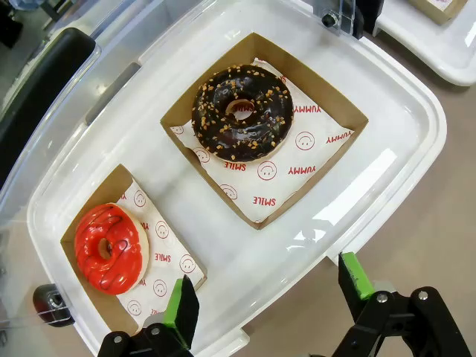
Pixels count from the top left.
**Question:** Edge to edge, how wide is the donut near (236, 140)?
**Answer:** Close to 8.9cm.

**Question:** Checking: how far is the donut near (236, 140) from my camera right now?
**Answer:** 22.2cm or so.

